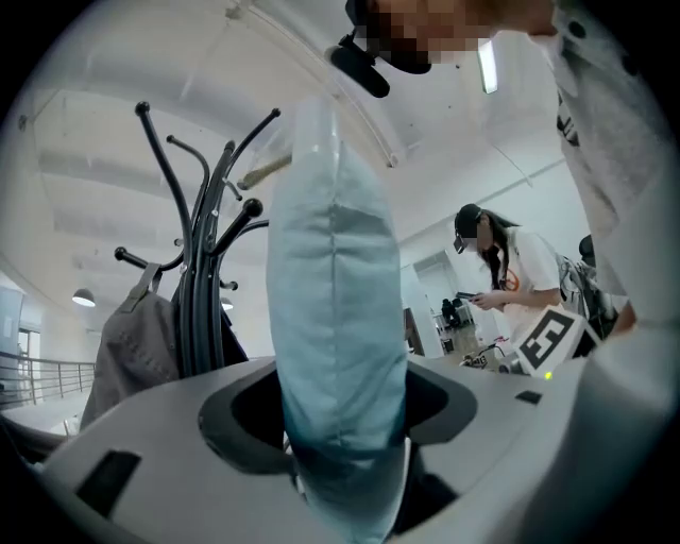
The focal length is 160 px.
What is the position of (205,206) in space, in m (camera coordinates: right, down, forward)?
(-0.226, -0.113, 0.214)

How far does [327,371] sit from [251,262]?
500.8 cm

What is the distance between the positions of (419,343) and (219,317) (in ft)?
7.34

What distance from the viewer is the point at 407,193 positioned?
2275 mm

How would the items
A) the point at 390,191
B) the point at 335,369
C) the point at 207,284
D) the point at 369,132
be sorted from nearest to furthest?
the point at 335,369, the point at 207,284, the point at 369,132, the point at 390,191

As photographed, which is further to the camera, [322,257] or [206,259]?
[206,259]

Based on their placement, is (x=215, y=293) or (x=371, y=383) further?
(x=215, y=293)

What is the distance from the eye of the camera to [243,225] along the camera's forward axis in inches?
6.28

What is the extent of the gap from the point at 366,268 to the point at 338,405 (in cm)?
7.0

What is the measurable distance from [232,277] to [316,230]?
17.305 feet

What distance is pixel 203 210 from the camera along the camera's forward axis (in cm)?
20.8

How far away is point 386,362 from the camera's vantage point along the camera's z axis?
0.07 meters

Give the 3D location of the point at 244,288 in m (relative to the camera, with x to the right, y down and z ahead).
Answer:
(-3.041, 0.481, 4.721)

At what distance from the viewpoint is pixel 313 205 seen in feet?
0.24

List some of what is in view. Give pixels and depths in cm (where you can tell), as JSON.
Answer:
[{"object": "grey cloth bag", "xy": [129, 340]}, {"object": "folded pale blue fabric umbrella", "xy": [336, 309], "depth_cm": 6.8}]

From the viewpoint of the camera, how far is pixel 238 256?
12.868ft

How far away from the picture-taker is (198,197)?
0.22 meters

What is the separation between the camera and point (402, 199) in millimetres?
2310
